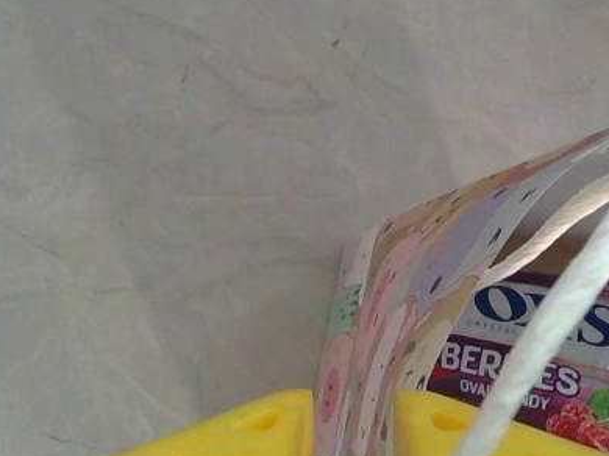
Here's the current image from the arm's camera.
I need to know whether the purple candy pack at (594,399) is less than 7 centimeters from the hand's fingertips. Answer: No
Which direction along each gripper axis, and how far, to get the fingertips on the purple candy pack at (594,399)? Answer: Right by 8.9 centimeters, then down by 9.4 centimeters, then forward by 9.9 centimeters
